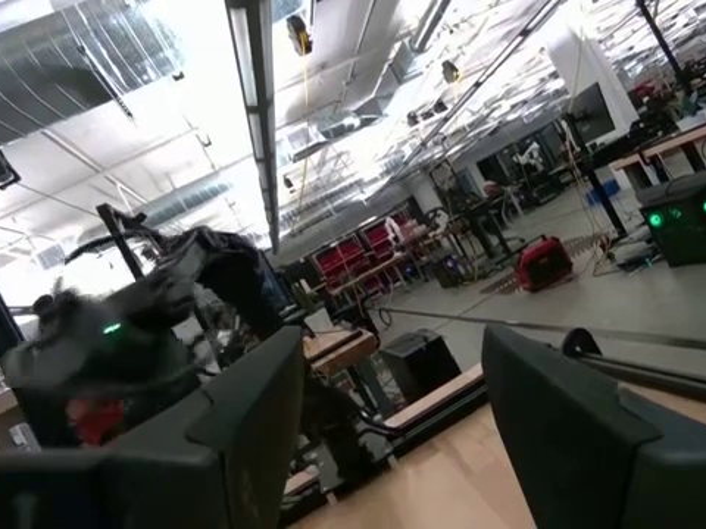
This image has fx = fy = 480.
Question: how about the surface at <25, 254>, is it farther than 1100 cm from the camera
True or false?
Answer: false

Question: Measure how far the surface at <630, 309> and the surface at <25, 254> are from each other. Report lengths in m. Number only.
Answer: 5.273

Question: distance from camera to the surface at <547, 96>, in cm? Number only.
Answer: 541.6

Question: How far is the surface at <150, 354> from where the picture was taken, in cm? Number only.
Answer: 40.2

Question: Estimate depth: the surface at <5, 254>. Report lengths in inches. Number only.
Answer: 179.6

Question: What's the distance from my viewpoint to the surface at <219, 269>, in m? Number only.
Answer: 0.691

